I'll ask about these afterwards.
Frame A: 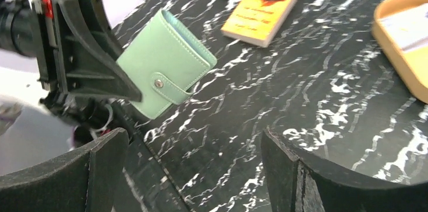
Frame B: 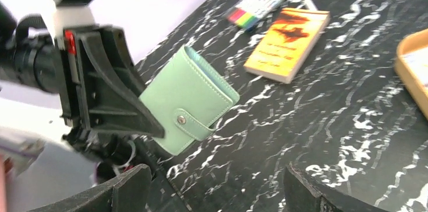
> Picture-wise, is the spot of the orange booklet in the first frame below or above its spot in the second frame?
above
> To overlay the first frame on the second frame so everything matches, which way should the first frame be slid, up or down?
down
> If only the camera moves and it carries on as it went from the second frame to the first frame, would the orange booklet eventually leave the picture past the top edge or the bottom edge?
the top edge
